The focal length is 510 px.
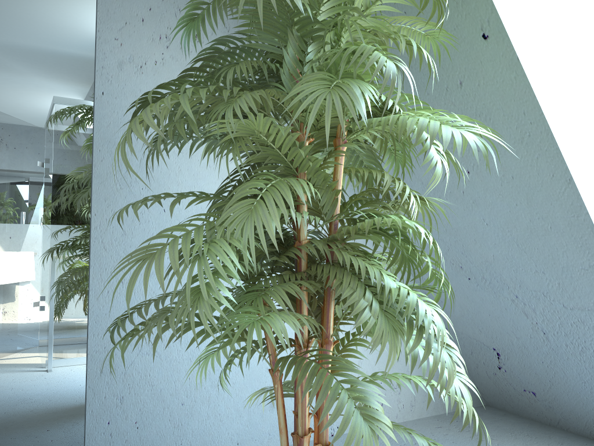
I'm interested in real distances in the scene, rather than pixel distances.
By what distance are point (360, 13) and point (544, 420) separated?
99.6 inches

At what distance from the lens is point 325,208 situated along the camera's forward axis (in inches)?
49.5

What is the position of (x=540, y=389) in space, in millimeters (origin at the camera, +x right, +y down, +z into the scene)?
(1224, 839, 2587)

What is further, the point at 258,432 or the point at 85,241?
the point at 258,432

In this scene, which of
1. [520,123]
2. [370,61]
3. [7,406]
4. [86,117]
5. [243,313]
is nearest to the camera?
[370,61]

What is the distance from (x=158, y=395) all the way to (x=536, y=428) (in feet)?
6.33

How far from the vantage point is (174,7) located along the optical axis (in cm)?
224

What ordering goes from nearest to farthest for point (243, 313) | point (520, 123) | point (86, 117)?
1. point (243, 313)
2. point (520, 123)
3. point (86, 117)

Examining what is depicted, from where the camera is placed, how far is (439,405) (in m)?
2.89

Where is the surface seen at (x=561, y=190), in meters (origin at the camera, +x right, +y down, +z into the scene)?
(0.92, -0.11, 1.80)

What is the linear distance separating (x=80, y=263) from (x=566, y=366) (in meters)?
2.15

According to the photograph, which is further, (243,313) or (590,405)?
(590,405)

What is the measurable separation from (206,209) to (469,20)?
4.20ft

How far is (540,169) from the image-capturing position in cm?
181

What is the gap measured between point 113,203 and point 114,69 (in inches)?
21.6

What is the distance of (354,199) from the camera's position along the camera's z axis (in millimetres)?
1352

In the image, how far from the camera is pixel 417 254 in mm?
1208

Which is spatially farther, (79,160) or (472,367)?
(472,367)

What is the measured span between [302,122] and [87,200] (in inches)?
46.9

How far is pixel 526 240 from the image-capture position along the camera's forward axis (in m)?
2.06

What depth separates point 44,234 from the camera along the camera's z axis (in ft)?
6.45

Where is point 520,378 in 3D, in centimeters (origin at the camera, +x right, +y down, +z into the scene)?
(115, 80, 266)

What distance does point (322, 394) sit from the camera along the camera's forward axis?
40.8 inches
